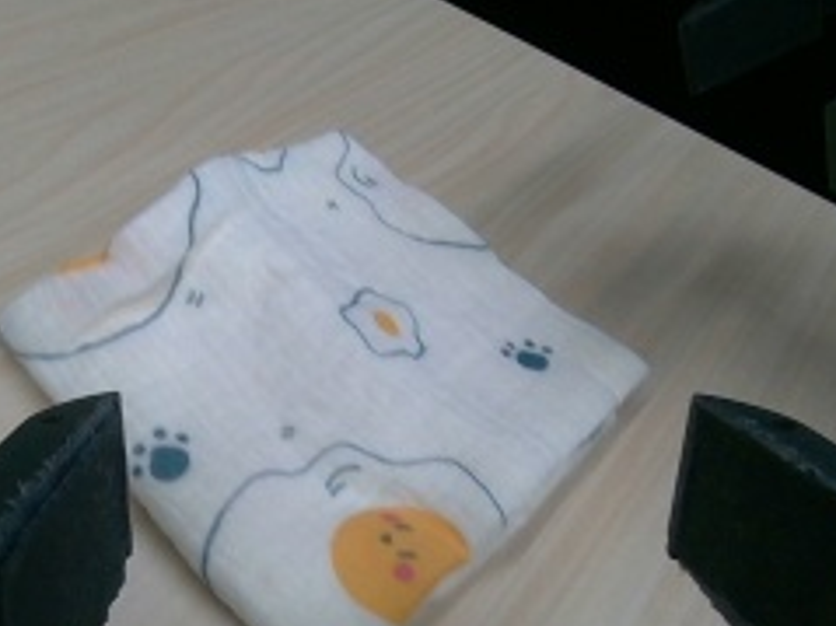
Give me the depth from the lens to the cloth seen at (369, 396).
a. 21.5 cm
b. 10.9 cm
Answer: a. 21.5 cm
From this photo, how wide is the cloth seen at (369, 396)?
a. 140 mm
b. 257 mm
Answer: a. 140 mm
